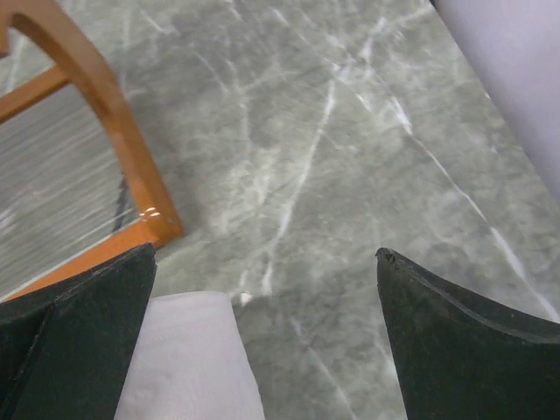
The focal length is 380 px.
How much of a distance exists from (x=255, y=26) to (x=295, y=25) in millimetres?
34

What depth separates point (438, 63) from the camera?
27.0cm

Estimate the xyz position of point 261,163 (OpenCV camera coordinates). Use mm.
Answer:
(-13, -33, 269)

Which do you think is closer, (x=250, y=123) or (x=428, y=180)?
(x=428, y=180)

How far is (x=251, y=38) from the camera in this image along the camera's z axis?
30.8 cm

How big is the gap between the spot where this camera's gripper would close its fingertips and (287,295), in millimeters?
93

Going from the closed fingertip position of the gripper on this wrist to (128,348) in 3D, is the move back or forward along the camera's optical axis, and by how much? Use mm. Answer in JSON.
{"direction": "back", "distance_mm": 24}

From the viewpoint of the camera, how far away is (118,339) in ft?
0.387

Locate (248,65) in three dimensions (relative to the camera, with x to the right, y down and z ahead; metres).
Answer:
(-0.025, -0.115, 0.300)

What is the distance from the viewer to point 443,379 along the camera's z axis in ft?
0.292

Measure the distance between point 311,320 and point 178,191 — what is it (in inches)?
5.13

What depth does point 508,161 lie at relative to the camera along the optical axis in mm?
238

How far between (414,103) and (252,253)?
15.2cm

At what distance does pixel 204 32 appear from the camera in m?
0.320

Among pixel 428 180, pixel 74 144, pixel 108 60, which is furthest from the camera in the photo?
pixel 108 60

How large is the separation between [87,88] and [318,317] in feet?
0.676

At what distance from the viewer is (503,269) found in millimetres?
218

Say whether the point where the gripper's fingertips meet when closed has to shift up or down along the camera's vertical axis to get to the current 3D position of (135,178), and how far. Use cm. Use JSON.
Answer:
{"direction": "up", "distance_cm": 3.8}

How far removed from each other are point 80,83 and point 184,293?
0.491 ft

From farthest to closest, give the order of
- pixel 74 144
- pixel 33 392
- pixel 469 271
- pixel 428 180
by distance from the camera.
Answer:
pixel 74 144
pixel 428 180
pixel 469 271
pixel 33 392

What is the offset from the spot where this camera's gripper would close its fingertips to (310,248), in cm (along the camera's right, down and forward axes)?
(2.6, 0.7, 9.3)

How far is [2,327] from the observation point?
71 millimetres

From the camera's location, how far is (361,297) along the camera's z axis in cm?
22.7

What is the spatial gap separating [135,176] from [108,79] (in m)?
0.105

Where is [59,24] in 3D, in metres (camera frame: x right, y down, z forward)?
(-0.143, -0.120, 0.241)

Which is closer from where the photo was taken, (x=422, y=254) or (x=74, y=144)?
(x=422, y=254)

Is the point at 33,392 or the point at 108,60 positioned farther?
the point at 108,60
